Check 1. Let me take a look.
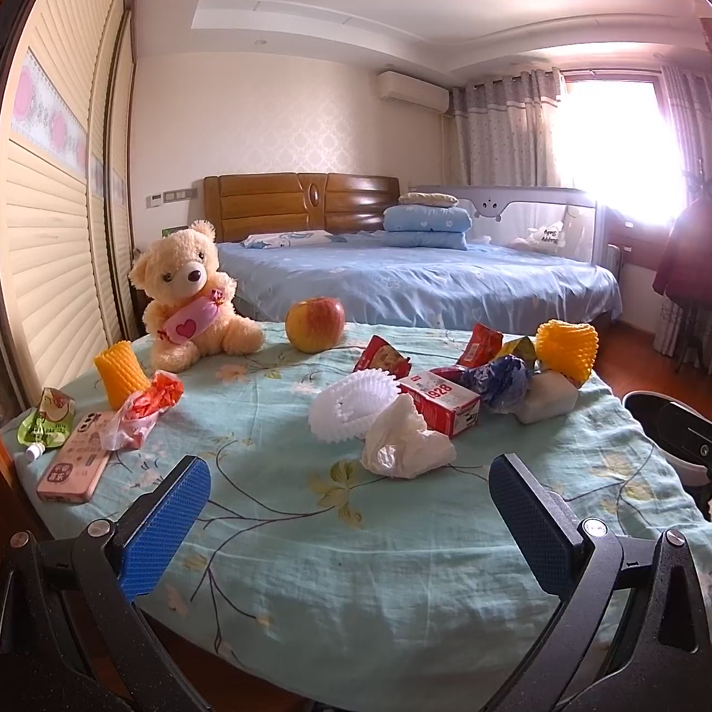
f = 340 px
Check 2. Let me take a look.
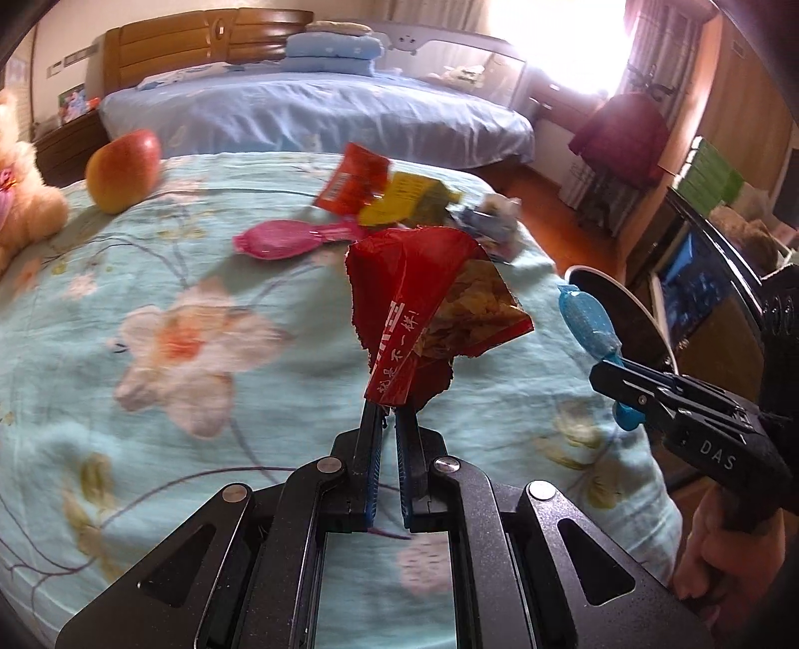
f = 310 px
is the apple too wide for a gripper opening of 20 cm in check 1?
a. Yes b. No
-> b
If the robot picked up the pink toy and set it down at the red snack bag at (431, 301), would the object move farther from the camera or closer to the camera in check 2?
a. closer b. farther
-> a
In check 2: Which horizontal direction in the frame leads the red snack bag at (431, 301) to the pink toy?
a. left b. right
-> a
